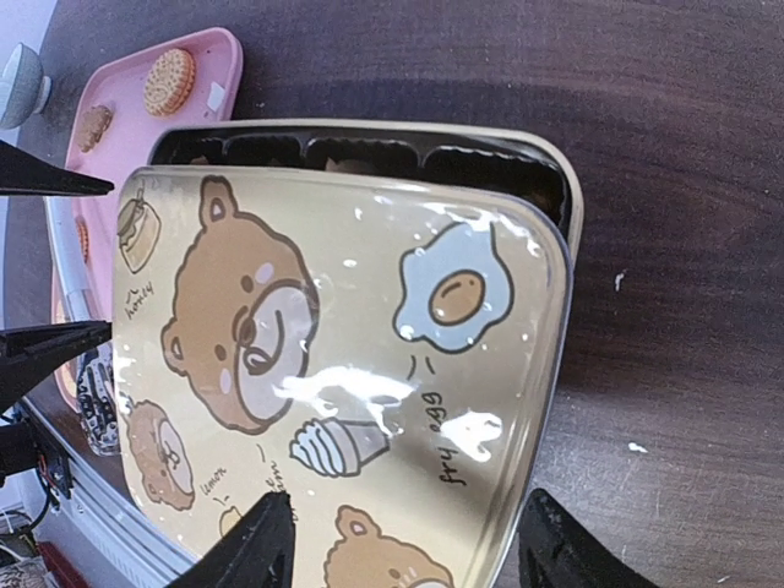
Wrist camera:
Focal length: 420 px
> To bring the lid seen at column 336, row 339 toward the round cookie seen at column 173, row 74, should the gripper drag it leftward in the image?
yes
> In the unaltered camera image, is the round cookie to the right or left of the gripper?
left
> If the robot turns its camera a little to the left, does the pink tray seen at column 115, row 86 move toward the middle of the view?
yes
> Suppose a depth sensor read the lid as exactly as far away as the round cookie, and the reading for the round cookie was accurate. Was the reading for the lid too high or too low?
too high
